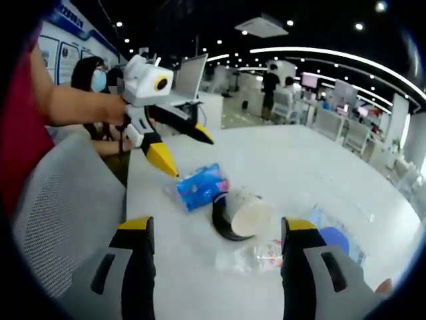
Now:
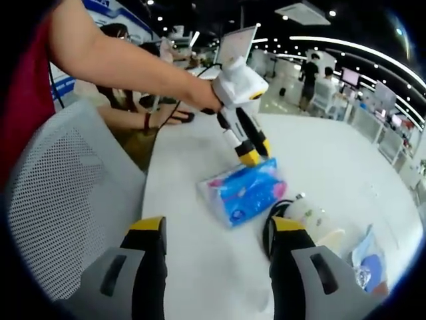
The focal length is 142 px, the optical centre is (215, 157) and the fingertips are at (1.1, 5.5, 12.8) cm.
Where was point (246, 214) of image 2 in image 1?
[198, 203]
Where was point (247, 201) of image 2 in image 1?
[198, 194]
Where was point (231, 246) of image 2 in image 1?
[189, 226]
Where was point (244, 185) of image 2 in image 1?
[195, 183]
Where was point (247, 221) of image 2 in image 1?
[200, 208]
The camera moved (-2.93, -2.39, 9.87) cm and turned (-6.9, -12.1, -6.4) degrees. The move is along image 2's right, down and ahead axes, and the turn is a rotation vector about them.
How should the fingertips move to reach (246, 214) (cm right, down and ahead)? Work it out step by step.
In image 1: (198, 203)
Lens distortion: small
Corrected for the turn = (198, 203) rotated by (6.9, 12.1, 6.4) degrees = (224, 184)
Parallax in y = 184 - 214 = -30 px
Pixels from centre = 184 - 157 = 27 px
Depth = (focal length * move down - pixels from centre * move ahead) / parallax = (142 * (-2.39) - 27 * 9.87) / (-30) = (-339.38 - 266.49) / (-30) = -605.87 / (-30) = 20.2 cm
Right of the camera: about 4.7 cm
Down from the camera: about 8.7 cm
From the fingertips = (right, down, depth) - fingertips = (4.7, 8.7, 20.2) - (1.1, 5.5, 12.8) = (3.6, 3.2, 7.4) cm
Between the fingers? no
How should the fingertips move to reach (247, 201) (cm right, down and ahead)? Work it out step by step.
In image 1: (198, 194)
Lens distortion: too large to triangulate
Depth: about 20.5 cm
Right of the camera: about 4.8 cm
Down from the camera: about 6.7 cm
From the fingertips = (right, down, depth) - fingertips = (4.8, 6.7, 20.5) - (1.1, 5.5, 12.8) = (3.7, 1.2, 7.7) cm
Between the fingers? no
